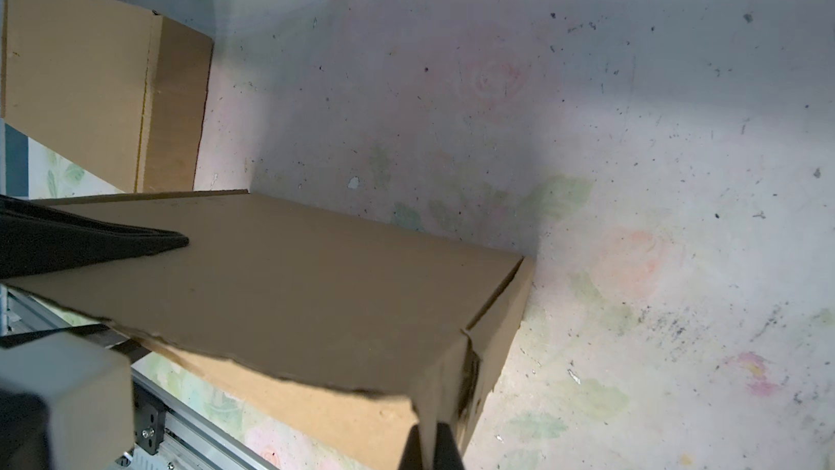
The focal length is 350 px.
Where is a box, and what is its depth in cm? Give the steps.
Position in the image: (104, 67)
Edges: (76, 163), (120, 3)
Span in the image = sqrt((120 - 76)^2 + (163 - 3)^2) = 166 px
Real span ≈ 16.6 cm
Distance from the camera = focal length * real span / span in the image = 350 * 16.6 / 166 = 35.0 cm
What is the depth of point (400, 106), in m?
0.285
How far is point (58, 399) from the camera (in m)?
0.084
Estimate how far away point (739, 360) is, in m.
0.217
